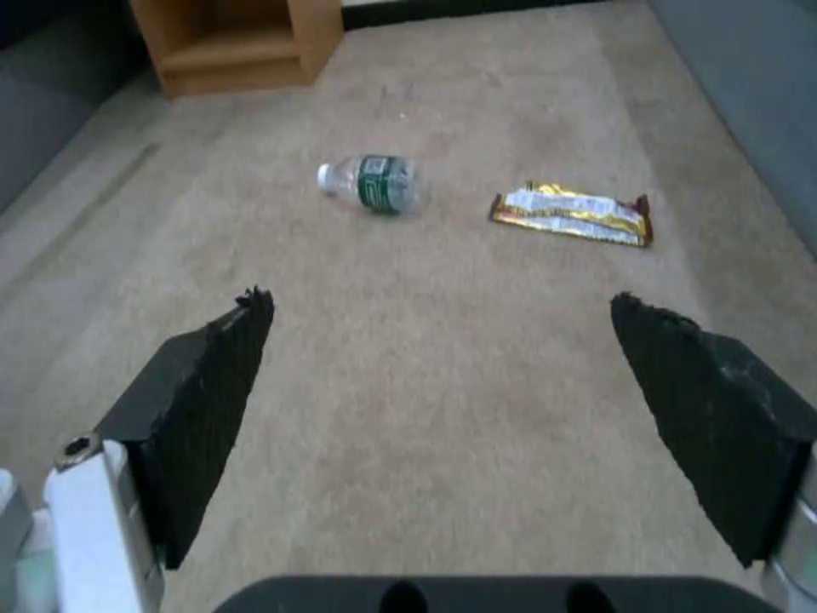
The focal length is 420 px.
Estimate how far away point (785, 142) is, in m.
0.494
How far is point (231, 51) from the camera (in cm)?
98.0
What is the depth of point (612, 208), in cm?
54.4
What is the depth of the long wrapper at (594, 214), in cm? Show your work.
Real size ≈ 20.0 cm
Edge pixels: (494, 201), (650, 222)
Apparent size = sqrt((650 - 494)^2 + (222 - 201)^2) = 157 px
Distance = focal length * real size / apparent size = 420 * 20.0 / 157 = 53.5 cm
